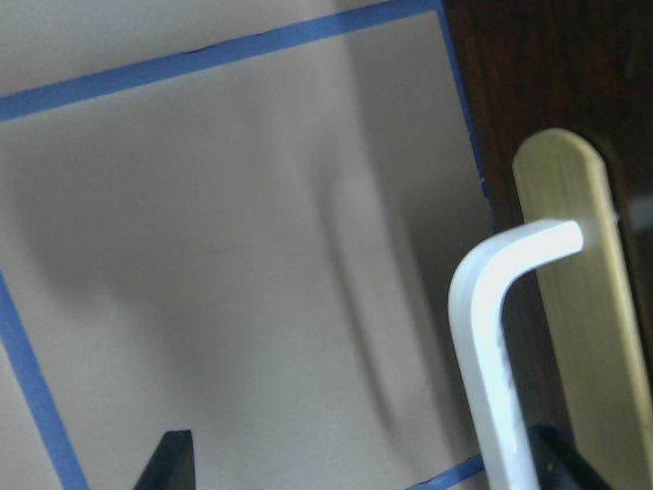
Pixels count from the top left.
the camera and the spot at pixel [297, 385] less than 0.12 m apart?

no

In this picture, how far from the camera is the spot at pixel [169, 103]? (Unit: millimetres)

around 241 mm

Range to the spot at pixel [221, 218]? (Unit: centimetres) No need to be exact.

around 25 cm

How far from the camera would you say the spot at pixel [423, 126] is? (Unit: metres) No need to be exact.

around 0.28 m

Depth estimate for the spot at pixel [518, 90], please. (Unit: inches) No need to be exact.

around 6 in

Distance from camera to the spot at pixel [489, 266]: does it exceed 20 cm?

no

